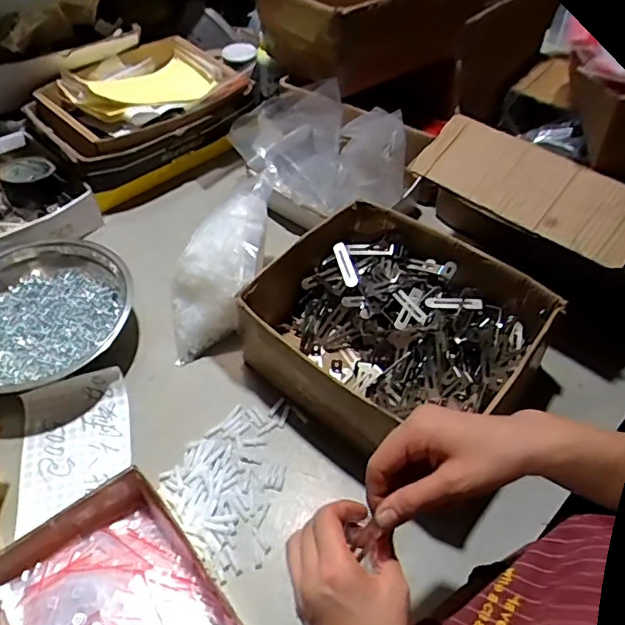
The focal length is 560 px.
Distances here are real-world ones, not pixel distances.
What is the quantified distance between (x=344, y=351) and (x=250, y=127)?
44.7 cm

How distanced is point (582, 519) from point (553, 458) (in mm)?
44

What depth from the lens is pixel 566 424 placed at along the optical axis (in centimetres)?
43.3

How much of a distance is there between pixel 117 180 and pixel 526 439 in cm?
77.3

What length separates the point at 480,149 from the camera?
29.34 inches

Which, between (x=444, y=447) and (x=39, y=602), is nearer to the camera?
(x=444, y=447)

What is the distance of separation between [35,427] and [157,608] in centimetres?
30.1

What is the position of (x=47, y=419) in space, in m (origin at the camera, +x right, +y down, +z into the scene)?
(-0.329, 0.132, 0.689)

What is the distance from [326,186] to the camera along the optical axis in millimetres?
951

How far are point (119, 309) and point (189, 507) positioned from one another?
30.7 centimetres

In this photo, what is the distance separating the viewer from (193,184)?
0.982 meters

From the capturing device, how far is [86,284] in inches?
31.83

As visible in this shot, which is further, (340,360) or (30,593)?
(340,360)

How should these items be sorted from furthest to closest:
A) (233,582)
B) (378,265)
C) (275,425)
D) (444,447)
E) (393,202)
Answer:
(393,202)
(378,265)
(275,425)
(233,582)
(444,447)

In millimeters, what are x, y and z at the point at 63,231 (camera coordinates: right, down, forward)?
(-387, -125, 863)

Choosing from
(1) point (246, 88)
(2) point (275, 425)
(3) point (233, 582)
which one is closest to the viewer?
(3) point (233, 582)

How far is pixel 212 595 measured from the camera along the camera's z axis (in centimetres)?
52.4

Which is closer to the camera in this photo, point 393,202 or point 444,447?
point 444,447

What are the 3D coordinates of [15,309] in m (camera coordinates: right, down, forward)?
(-0.417, -0.005, 0.779)

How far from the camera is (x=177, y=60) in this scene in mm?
1054

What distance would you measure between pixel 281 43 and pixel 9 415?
29.89 inches

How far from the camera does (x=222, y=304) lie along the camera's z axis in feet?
2.363

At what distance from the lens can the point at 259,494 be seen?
2.043 feet
